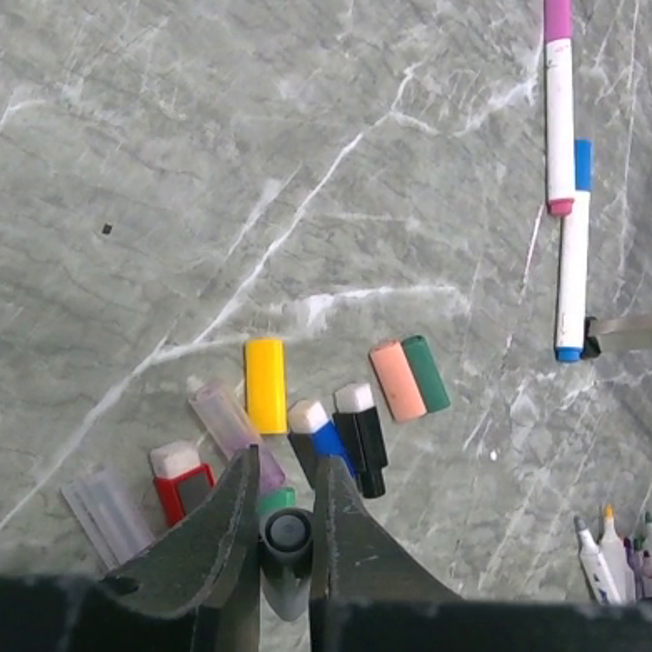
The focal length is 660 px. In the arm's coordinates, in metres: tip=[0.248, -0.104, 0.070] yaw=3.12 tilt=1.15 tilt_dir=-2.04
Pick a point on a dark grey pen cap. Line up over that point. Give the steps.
Dark grey pen cap: pixel (285, 542)
Where the gripper would land: (181, 463)
Offset right in the picture ≈ -0.023 m, after correcting for the viewing angle (in raw pixels, the point is right of the landing spot)
Offset up in the picture ≈ -0.012 m
Picture right, in the arm's axes = (cos(yaw), sin(yaw)) = (cos(3.12), sin(3.12)) = (-1.000, 0.022)
Picture up, in the arm's axes = (-sin(yaw), cos(yaw)) = (-0.022, -1.000)
Move = offset right × picture right + offset up × picture up = -0.023 × (-1.000, 0.022) + (-0.012) × (-0.022, -1.000) = (0.023, 0.011) m
Goal = tip + move = (0.248, -0.104) + (0.023, 0.011) = (0.271, -0.093) m
Distance to move = √(0.023² + 0.011²) = 0.025 m
Lined up before moving (within 0.02 m)? 0.025 ≥ 0.02, so no
